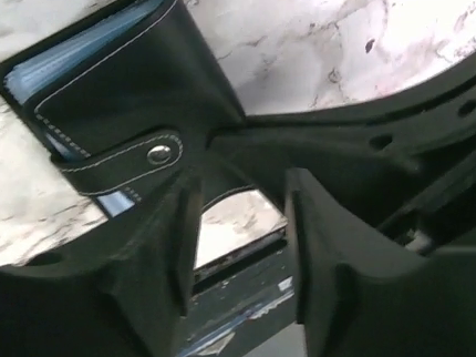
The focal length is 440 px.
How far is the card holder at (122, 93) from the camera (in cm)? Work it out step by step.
Actual size: about 7.8 cm
Opposite edges: (54, 163), (222, 73)
Apparent size = sqrt((222 - 54)^2 + (163 - 73)^2) = 191 px
Distance from the camera = focal length * actual size / apparent size = 440 * 7.8 / 191 = 18.0 cm
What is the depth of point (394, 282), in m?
0.041
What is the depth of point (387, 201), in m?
0.172
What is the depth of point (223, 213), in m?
0.280
